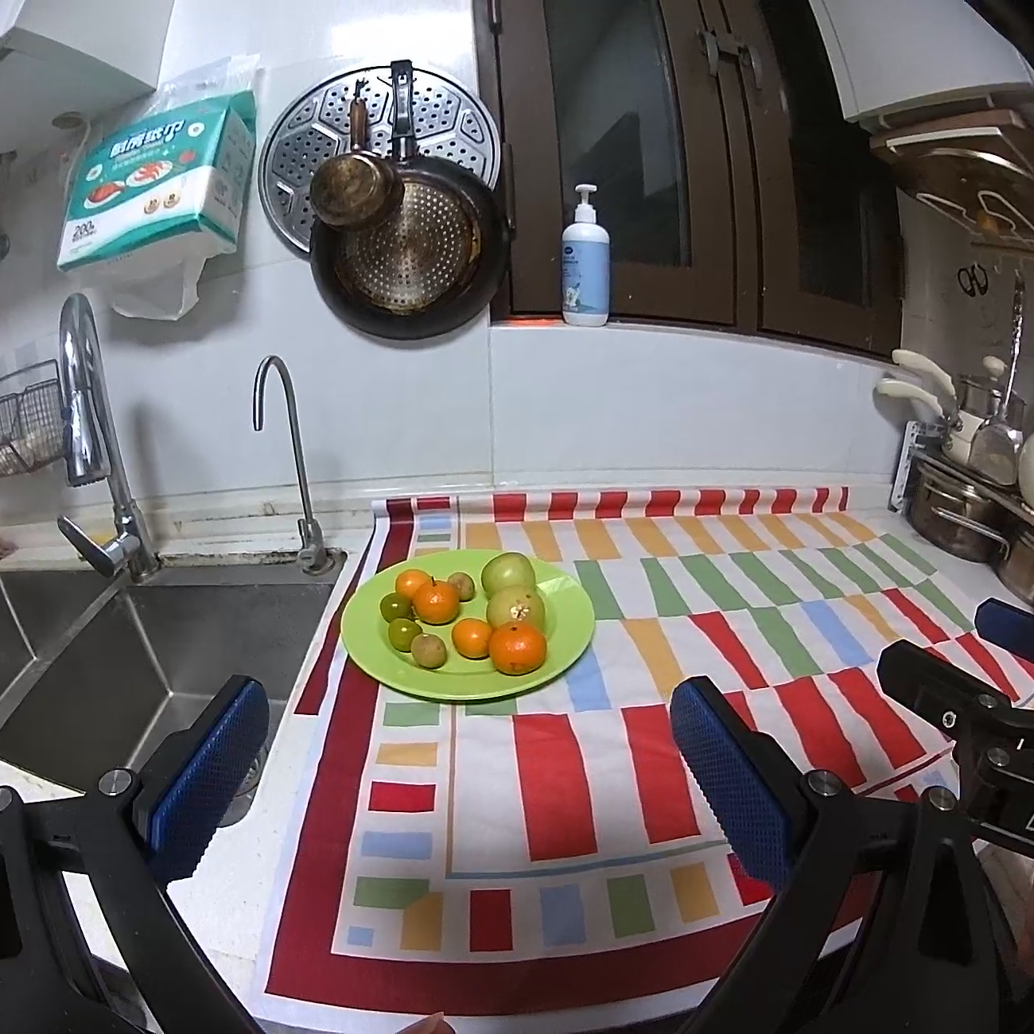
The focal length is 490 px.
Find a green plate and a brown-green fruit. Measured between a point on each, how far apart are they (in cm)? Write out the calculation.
Green plate: pixel (464, 680), depth ≈ 35.5 cm
Brown-green fruit: pixel (521, 604), depth ≈ 37.9 cm
Offset in the image plane ≈ 7.0 cm
Depth offset = 37.9 − 35.5 = 2.4 cm
Distance = √(offset in the image plane² + depth offset²) = √(7.0² + 2.4²) = 7.4 cm
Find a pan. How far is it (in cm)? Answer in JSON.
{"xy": [419, 274], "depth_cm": 47.8}
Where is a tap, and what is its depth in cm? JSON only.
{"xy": [92, 454], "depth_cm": 33.1}
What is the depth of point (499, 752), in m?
0.305
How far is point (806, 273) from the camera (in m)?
0.550
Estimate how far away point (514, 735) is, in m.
0.318
